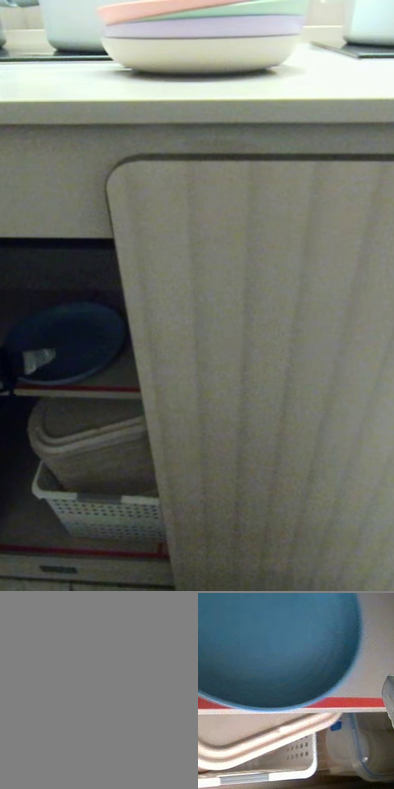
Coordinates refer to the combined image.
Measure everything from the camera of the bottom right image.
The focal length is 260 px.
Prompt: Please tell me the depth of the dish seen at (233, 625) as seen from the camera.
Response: 211 mm

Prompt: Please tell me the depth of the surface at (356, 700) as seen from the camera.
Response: 252 mm

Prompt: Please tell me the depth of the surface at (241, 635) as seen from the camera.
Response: 211 mm

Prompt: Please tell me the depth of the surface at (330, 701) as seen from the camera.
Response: 238 mm

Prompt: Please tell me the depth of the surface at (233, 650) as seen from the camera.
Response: 203 mm

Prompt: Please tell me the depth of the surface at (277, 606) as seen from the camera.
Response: 237 mm

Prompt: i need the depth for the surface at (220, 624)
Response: 206 mm

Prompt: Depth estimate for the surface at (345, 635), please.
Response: 245 mm

